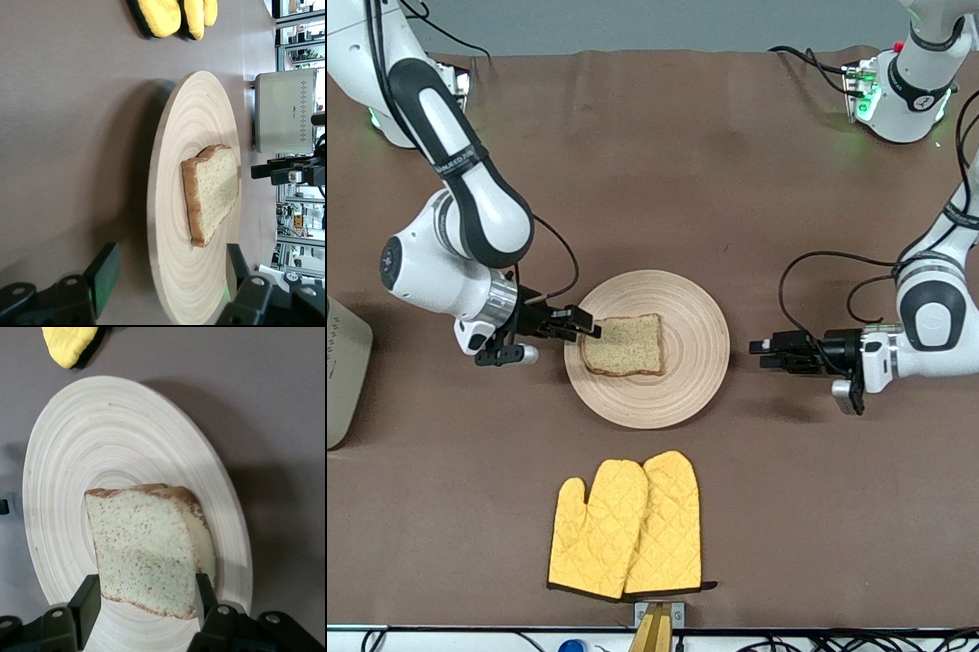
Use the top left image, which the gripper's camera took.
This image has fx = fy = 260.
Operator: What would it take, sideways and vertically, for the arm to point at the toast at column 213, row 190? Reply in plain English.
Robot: Centering the claw on the toast at column 213, row 190 means moving it 4.5 cm to the right and 1.0 cm up.
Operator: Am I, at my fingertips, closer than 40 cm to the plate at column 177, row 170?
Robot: Yes.
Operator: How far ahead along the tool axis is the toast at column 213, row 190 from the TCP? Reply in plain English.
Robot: Ignoring sideways offset, the toast at column 213, row 190 is ahead of the fingertips along the gripper's axis by 20.1 cm.
